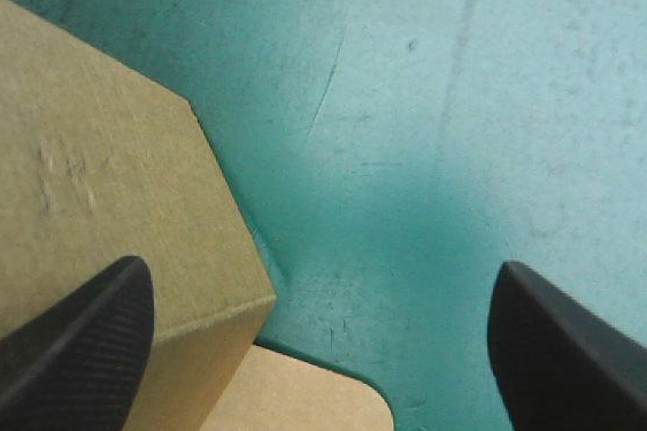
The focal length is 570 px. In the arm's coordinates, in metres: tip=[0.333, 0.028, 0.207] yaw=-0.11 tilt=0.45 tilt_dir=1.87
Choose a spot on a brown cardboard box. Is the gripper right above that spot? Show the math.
Brown cardboard box: pixel (82, 166)
Going straight down, the gripper lands at: (370, 237)
Error right in the picture ≈ -0.066 m
Error up in the picture ≈ 0.028 m
Picture right, in the arm's axes = (cos(yaw), sin(yaw)) = (cos(-0.11), sin(-0.11)) = (0.994, -0.110)
Picture up, in the arm's axes = (-sin(yaw), cos(yaw)) = (0.110, 0.994)
Move = error right × picture right + error up × picture up = -0.066 × (0.994, -0.110) + 0.028 × (0.110, 0.994) = (-0.063, 0.035) m
Target = tip + move = (0.333, 0.028) + (-0.063, 0.035) = (0.270, 0.063) m
Distance to move = √((-0.063)² + 0.035²) = 0.072 m
Lined up (within 0.02 m)? 0.072 ≥ 0.02, so no
